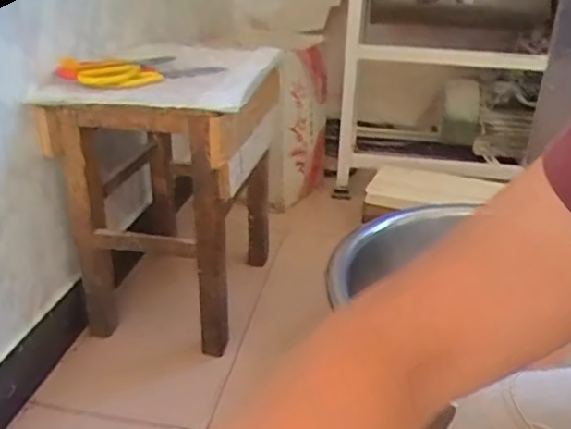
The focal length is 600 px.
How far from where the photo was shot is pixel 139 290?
0.996 meters

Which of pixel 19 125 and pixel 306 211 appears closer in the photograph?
pixel 19 125

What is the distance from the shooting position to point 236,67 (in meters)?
0.956

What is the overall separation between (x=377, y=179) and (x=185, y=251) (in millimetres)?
504

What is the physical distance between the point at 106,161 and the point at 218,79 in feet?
0.799

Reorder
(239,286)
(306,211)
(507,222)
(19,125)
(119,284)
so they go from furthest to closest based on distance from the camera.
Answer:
1. (306,211)
2. (239,286)
3. (119,284)
4. (19,125)
5. (507,222)

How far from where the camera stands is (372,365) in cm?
29.8

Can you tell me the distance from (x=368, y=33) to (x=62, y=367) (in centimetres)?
102.5

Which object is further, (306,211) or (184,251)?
(306,211)

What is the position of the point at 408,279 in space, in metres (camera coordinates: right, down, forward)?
(0.062, 0.033, 0.298)

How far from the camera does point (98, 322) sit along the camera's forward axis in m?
0.980

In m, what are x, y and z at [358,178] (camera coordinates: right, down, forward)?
(0.178, -0.087, 1.467)

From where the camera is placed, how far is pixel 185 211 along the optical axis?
1317 mm

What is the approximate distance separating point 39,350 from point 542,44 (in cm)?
122.8

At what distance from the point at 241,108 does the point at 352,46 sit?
0.570m

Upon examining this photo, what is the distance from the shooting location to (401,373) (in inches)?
11.81

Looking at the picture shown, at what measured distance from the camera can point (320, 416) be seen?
29.4 cm

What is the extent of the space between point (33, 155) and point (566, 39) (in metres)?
1.053

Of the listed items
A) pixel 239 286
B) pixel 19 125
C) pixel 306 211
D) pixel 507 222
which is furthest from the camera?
pixel 306 211

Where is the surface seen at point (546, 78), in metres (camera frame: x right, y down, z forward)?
(0.555, -0.290, 1.268)

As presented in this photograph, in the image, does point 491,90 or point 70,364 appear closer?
point 70,364

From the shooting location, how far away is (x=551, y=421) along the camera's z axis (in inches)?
16.97

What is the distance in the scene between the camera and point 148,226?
1271mm
